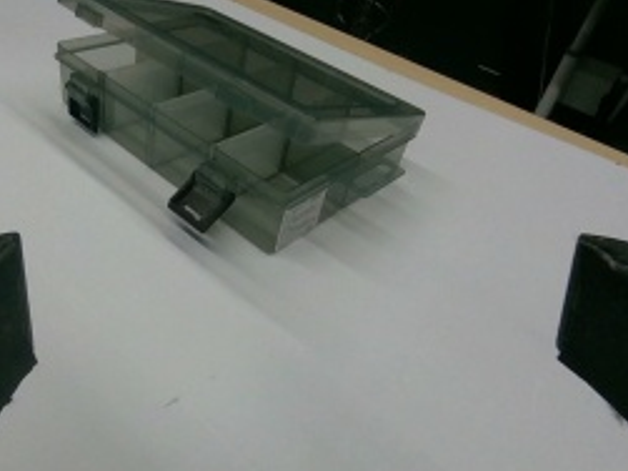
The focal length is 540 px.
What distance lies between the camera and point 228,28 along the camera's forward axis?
15.25 inches

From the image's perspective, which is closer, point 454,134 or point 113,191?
point 113,191

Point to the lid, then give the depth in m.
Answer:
[216, 36], 0.379 m

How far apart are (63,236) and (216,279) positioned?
0.079 metres

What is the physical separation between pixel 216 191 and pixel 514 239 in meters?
0.186

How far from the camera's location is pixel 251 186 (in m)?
0.261

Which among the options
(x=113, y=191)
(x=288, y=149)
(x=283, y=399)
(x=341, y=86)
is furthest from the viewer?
(x=341, y=86)

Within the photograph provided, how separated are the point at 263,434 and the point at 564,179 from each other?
1.012 feet

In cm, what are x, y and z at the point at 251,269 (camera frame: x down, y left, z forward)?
(1.7, 3.2, 27.0)

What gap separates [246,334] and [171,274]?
48 millimetres

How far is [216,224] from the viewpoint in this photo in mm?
290

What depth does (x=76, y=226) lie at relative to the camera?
0.858ft

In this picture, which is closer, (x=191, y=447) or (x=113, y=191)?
(x=191, y=447)

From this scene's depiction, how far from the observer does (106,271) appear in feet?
0.804

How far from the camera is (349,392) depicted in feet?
0.756

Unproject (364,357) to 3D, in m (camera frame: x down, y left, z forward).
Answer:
(0.053, -0.021, 0.246)

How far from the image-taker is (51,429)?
7.23 inches

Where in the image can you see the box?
(228, 106)

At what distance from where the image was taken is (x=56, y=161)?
0.974 ft
